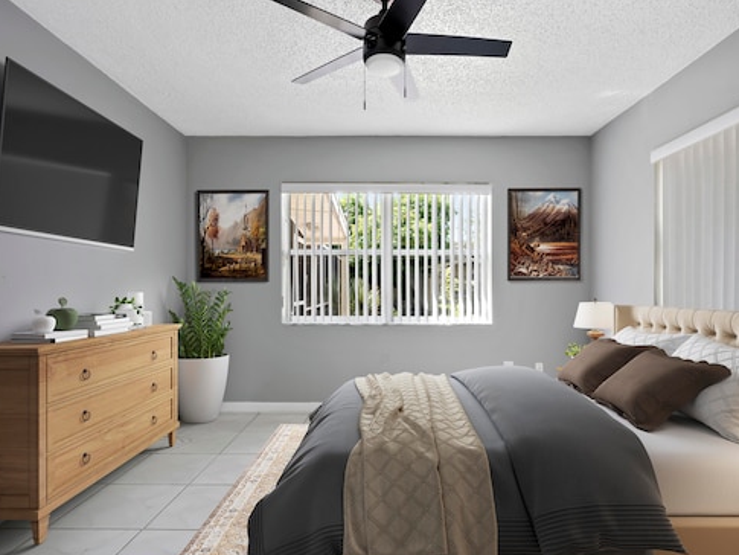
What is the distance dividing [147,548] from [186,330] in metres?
2.48

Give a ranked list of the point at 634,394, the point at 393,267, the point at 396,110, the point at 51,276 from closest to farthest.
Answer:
the point at 634,394 < the point at 51,276 < the point at 396,110 < the point at 393,267

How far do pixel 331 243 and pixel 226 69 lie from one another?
6.53ft

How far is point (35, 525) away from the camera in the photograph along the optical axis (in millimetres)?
2375

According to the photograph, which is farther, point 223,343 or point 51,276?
point 223,343

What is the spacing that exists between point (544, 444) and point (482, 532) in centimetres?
39

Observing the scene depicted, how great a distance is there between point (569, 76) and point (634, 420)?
2.46m

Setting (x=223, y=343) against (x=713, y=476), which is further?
(x=223, y=343)

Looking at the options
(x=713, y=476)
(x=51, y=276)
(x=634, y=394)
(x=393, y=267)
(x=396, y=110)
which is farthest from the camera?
(x=393, y=267)

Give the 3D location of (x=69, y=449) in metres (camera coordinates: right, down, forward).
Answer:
(-1.51, 0.86, 2.57)

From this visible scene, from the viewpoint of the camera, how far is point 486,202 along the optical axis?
5030 mm

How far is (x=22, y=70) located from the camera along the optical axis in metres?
2.66

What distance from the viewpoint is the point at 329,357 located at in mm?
4988

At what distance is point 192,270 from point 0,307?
2431mm

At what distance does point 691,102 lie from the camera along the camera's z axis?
10.9ft

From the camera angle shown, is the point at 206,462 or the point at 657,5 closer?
the point at 657,5

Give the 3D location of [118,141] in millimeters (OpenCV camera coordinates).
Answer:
(-1777, -964, 3632)

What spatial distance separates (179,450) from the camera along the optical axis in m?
3.78

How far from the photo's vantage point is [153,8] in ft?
9.01

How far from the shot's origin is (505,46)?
2.30m

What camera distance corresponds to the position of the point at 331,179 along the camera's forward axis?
5036mm

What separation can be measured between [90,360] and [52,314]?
1.06 ft

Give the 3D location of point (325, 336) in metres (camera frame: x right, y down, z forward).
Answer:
(-0.43, 0.58, 5.00)
